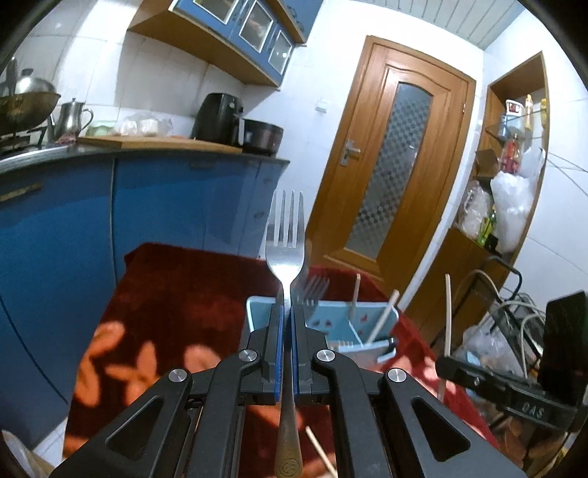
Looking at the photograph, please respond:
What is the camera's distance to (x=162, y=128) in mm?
707

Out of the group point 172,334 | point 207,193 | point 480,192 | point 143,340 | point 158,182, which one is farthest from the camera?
point 480,192

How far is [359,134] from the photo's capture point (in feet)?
4.263

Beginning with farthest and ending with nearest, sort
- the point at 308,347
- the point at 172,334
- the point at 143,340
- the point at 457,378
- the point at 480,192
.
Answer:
the point at 480,192, the point at 172,334, the point at 143,340, the point at 457,378, the point at 308,347

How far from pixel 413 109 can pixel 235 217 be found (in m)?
1.355

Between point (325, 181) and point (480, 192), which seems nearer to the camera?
point (480, 192)

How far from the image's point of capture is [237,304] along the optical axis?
36.0cm

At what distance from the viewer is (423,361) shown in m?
0.343

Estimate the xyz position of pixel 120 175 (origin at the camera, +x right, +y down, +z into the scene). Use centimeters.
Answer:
(-42.3, -19.2, 43.1)

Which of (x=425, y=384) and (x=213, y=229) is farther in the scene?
(x=213, y=229)

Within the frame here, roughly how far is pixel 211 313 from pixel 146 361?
0.425ft

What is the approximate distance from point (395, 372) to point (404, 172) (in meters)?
1.538

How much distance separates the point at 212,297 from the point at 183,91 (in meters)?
1.220

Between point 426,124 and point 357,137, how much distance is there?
19.79 inches

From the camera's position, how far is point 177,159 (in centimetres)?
60.5

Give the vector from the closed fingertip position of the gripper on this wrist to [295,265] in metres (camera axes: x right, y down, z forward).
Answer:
(0.004, -0.027, 0.001)

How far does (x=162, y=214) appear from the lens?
64.6 cm

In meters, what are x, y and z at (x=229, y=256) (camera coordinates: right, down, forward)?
(-0.131, 0.010, 0.491)

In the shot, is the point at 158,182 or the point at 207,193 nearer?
the point at 158,182

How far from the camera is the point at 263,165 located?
3.974 feet

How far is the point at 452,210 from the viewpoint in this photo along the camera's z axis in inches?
48.57

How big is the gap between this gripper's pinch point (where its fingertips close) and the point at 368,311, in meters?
0.179

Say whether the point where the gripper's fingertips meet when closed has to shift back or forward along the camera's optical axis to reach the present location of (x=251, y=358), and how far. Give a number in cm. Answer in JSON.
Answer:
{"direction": "back", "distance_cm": 5.3}

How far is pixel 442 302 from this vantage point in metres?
0.996

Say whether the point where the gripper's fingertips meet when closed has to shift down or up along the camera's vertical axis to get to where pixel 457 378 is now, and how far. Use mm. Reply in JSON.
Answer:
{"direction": "down", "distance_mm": 60}

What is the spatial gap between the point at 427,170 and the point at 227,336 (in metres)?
1.517

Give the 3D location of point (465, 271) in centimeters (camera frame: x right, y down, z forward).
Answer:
(87.1, 9.9, 87.5)
